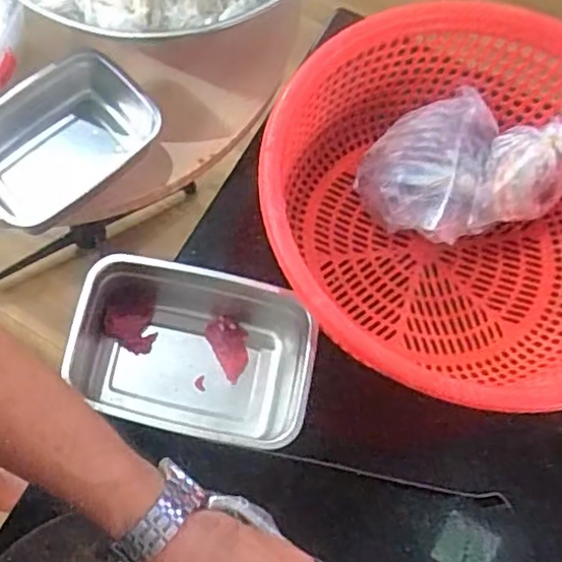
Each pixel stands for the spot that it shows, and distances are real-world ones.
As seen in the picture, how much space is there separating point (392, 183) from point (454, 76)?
0.134 metres

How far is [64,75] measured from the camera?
0.650m

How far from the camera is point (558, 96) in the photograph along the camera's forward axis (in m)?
0.729

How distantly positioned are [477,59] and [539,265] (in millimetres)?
214

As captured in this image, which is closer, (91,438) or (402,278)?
(91,438)

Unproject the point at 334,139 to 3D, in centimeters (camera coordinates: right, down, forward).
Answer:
(4.9, -14.6, 74.2)

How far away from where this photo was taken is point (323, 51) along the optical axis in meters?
0.638

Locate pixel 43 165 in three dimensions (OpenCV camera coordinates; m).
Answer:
(-0.249, -0.121, 0.667)

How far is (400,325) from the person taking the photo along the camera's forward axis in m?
0.699

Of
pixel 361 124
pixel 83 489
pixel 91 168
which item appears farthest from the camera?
pixel 361 124

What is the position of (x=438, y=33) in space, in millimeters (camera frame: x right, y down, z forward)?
(138, -229, 690)

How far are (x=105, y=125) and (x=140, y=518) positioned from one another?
0.460m

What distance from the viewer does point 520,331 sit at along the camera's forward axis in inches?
28.25

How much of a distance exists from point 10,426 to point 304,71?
42.9 centimetres

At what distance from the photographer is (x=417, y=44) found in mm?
696

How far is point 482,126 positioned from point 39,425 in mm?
546

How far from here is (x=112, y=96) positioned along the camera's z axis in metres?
0.684

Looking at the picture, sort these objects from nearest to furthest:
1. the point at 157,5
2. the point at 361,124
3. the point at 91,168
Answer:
the point at 157,5 < the point at 91,168 < the point at 361,124

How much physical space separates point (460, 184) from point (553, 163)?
77 millimetres

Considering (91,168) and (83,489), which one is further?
(91,168)

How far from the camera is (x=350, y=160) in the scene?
75.6 cm

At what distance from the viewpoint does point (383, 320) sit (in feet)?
2.282

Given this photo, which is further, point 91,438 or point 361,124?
point 361,124
